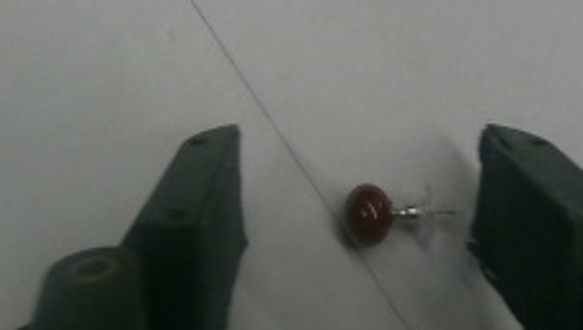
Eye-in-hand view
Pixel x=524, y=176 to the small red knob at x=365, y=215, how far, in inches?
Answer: 1.3 in
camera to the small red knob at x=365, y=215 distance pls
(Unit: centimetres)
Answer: 10.2 cm
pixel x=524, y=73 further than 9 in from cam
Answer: no
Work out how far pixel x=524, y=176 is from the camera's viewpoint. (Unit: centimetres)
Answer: 7.6 cm
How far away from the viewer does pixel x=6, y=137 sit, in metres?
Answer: 0.116 m
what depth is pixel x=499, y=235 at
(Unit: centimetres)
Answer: 8.4 cm
